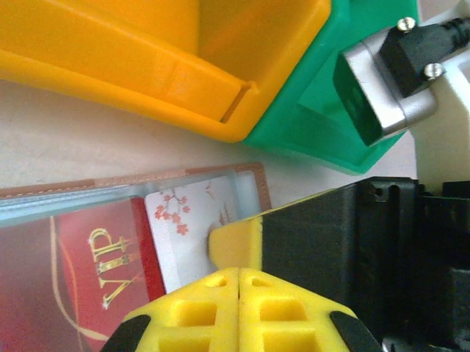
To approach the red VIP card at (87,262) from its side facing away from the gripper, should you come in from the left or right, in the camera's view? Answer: left
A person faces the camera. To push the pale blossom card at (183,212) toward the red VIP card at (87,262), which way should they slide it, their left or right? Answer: right
